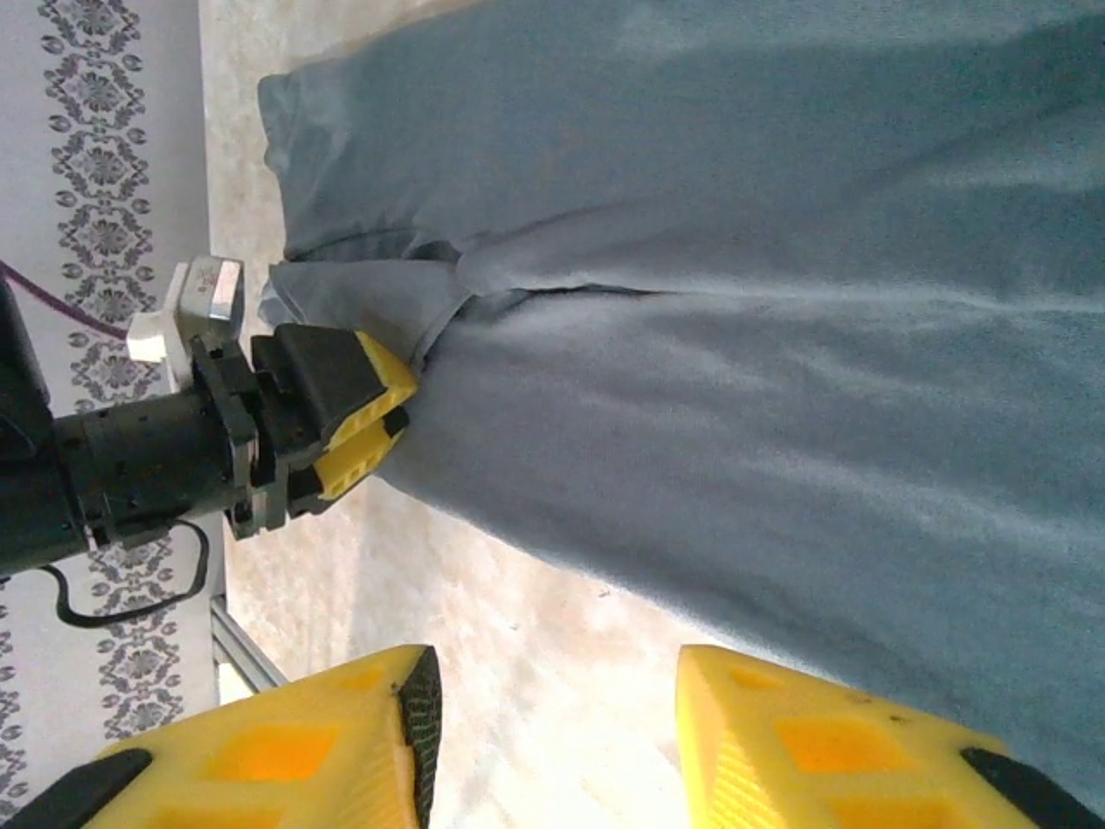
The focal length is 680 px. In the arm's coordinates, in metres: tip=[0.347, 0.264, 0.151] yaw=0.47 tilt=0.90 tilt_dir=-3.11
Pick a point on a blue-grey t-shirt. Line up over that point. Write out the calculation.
Blue-grey t-shirt: pixel (777, 344)
Going straight down, the gripper lands at: (931, 513)
Gap right in the image ≈ -0.046 m
Gap up in the image ≈ 0.046 m
Image right, in the arm's axes = (cos(yaw), sin(yaw)) = (cos(0.47), sin(0.47)) = (0.892, 0.453)
Image up, in the arm's axes = (-sin(yaw), cos(yaw)) = (-0.453, 0.892)
Move = gap right · image right + gap up · image up = -0.046 · (0.892, 0.453) + 0.046 · (-0.453, 0.892) = (-0.062, 0.020) m
Goal = tip + move = (0.347, 0.264) + (-0.062, 0.020) = (0.285, 0.284) m
Distance to move = √((-0.062)² + 0.020²) = 0.065 m
Lined up already (within 0.02 m)? 0.065 ≥ 0.02, so no
